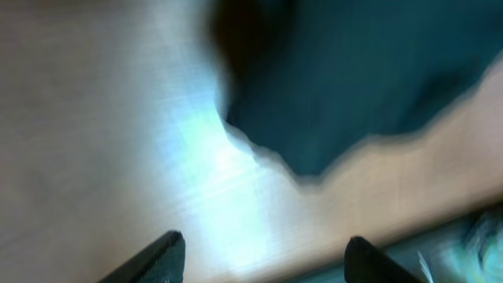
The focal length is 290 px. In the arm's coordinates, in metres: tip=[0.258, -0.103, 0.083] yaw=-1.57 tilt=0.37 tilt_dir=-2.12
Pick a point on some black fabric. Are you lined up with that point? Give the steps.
Black fabric: at (385, 47)
Going straight down, the gripper lands at: (214, 107)
Offset right in the picture ≈ 0.112 m
Offset up in the picture ≈ 0.024 m
Picture right, in the arm's axes = (cos(yaw), sin(yaw)) = (cos(-1.57), sin(-1.57)) = (0.001, -1.000)
Picture up, in the arm's axes = (-sin(yaw), cos(yaw)) = (1.000, 0.001)
Move = offset right × picture right + offset up × picture up = 0.112 × (0.001, -1.000) + 0.024 × (1.000, 0.001) = (0.024, -0.112) m
Goal = tip + move = (0.258, -0.103) + (0.024, -0.112) = (0.282, -0.215) m
Distance to move = √(0.024² + (-0.112)²) = 0.115 m
Lined up (within 0.02 m)? 0.115 ≥ 0.02, so no
